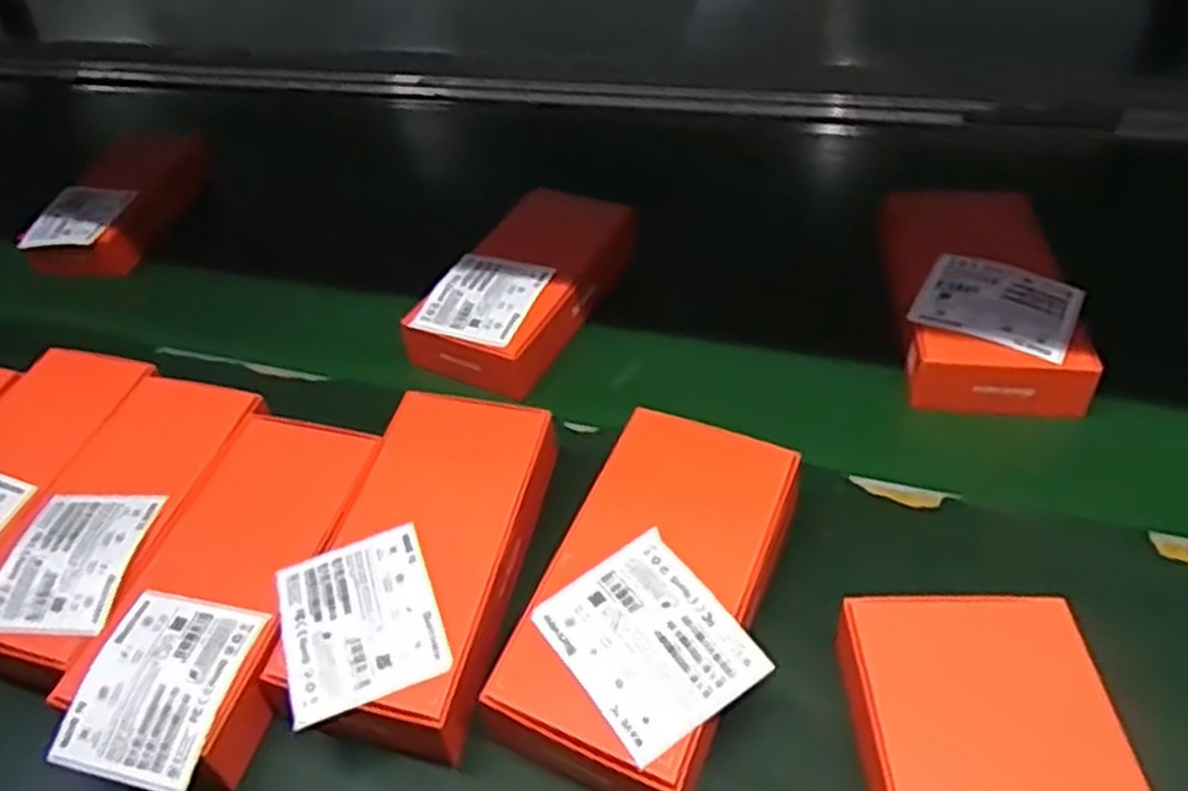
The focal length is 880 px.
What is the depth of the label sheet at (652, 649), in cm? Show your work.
Edge pixels: (593, 567), (707, 721)
Physical size: about 8.4 cm
Apparent size = sqrt((707 - 593)^2 + (721 - 567)^2) = 192 px
Depth = focal length * physical size / apparent size = 880 * 8.4 / 192 = 38.5 cm
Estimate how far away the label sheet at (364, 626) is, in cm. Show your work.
Edge pixels: (283, 653), (435, 596)
Physical size: about 7.6 cm
Apparent size = sqrt((435 - 283)^2 + (653 - 596)^2) = 162 px
Depth = focal length * physical size / apparent size = 880 * 7.6 / 162 = 41.3 cm
